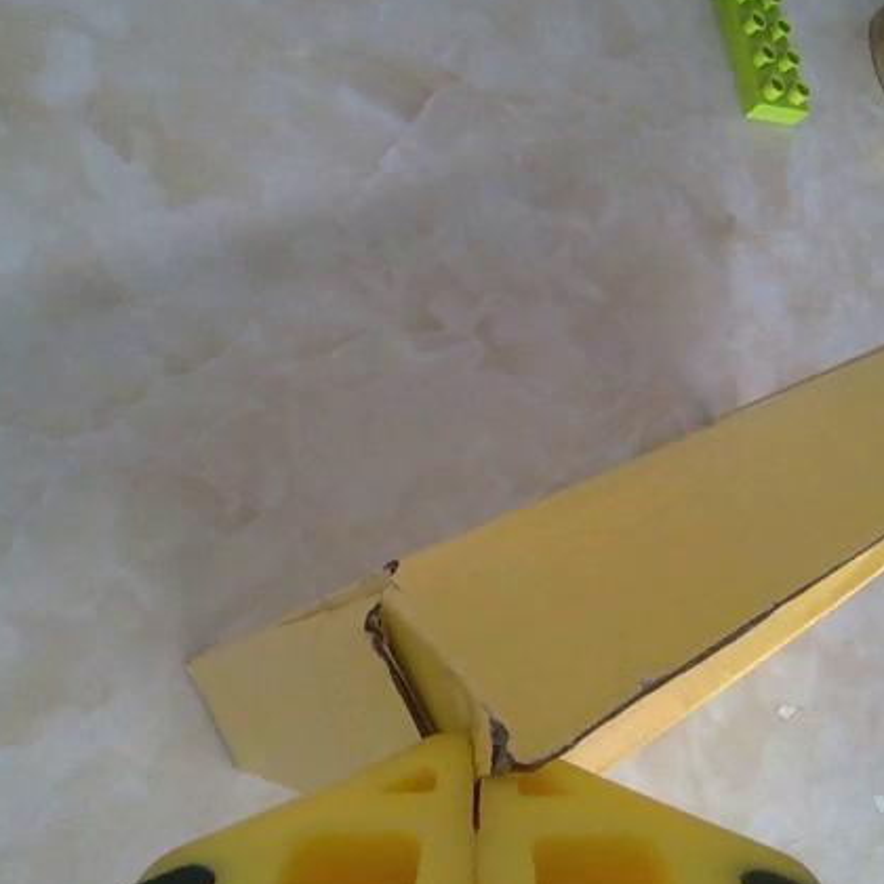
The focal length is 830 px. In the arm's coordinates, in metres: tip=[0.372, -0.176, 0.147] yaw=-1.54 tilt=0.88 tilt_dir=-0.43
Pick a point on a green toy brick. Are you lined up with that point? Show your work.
Green toy brick: at (767, 66)
Where the gripper would land if it went straight down: (290, 767)
Gap right in the image ≈ 0.202 m
Gap up in the image ≈ 0.289 m
Image right, in the arm's axes = (cos(yaw), sin(yaw)) = (cos(-1.54), sin(-1.54)) = (0.031, -1.000)
Image up, in the arm's axes = (-sin(yaw), cos(yaw)) = (1.000, 0.031)
Move = gap right × image right + gap up × image up = 0.202 × (0.031, -1.000) + 0.289 × (1.000, 0.031) = (0.295, -0.193) m
Target = tip + move = (0.372, -0.176) + (0.295, -0.193) = (0.667, -0.369) m
Length of the move = √(0.295² + (-0.193)²) = 0.353 m
Lined up (within 0.02 m)? 0.353 ≥ 0.02, so no
